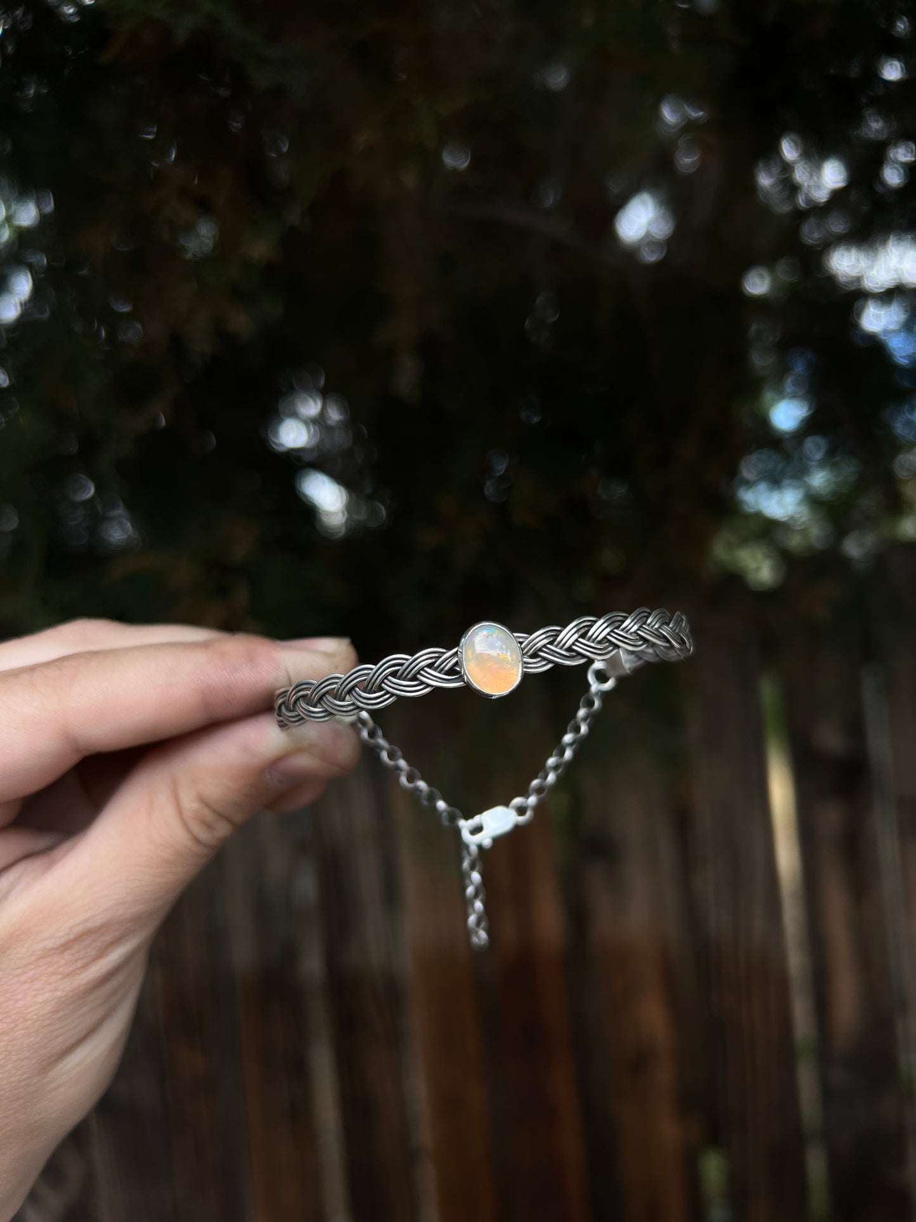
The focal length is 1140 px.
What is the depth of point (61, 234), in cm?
18.1
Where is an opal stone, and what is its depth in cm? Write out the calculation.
Location: (491, 659)
Edges: (480, 623), (502, 694)
Apparent span = √((502 - 480)² + (694 - 623)²) = 74 px
Actual span ≈ 1.0 cm
Distance from the camera = focal length × actual span / apparent span = 1140 × 1.0 / 74 = 15.4 cm
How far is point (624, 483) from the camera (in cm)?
23.2
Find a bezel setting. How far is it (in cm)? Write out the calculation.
Location: (515, 648)
Edges: (482, 619), (497, 699)
Apparent span = √((497 - 482)² + (699 - 619)²) = 81 px
Actual span ≈ 1.1 cm
Distance from the camera = focal length × actual span / apparent span = 1140 × 1.1 / 81 = 15.5 cm
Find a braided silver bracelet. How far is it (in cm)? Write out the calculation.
Location: (491, 677)
Edges: (283, 725), (689, 633)
Apparent span = √((689 - 283)² + (725 - 633)²) = 416 px
Actual span ≈ 5.8 cm
Distance from the camera = focal length × actual span / apparent span = 1140 × 5.8 / 416 = 15.9 cm
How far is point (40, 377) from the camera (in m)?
0.188
